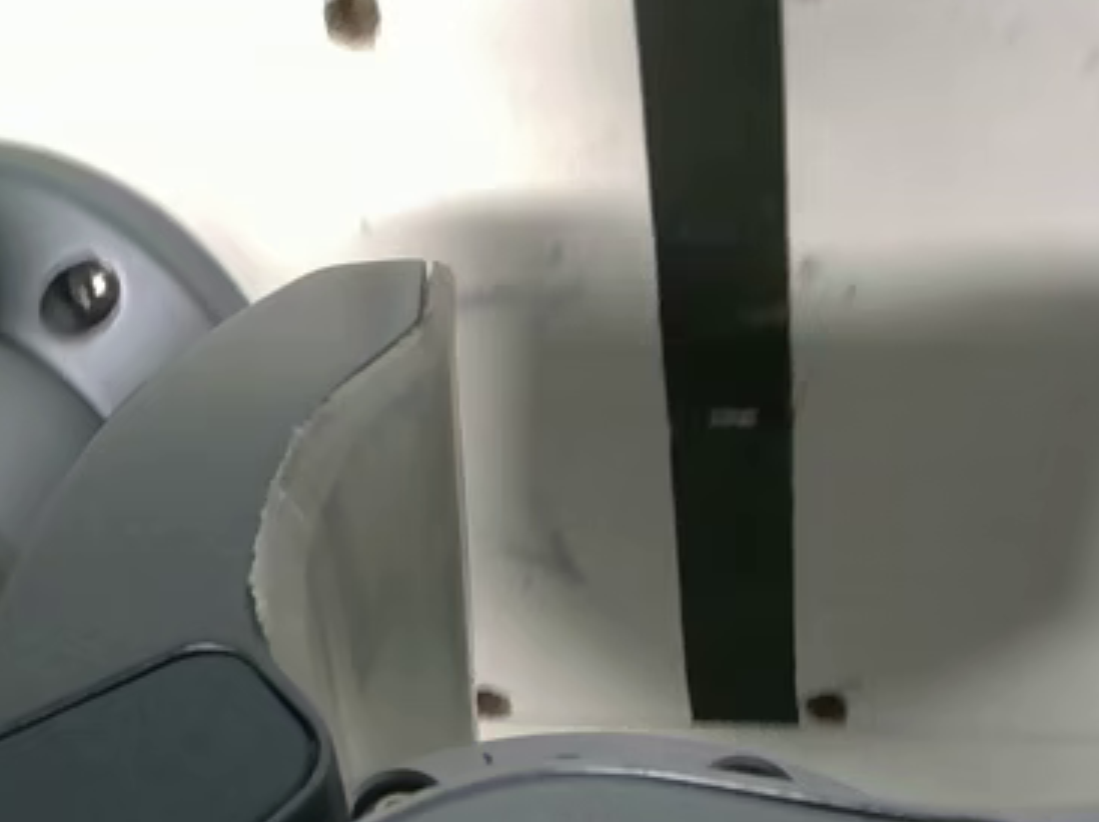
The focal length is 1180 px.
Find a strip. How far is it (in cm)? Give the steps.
Position in the image: (719, 307)
Edge pixels: (658, 306), (787, 302)
Size in pixels = √((787 - 658)² + (306 - 302)²) = 129 px
True size ≈ 2.0 cm
Distance = focal length × true size / size in pixels = 1180 × 2.0 / 129 = 18.3 cm
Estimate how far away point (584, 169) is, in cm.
17.6
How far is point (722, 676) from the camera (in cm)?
21.9
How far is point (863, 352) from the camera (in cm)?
18.2
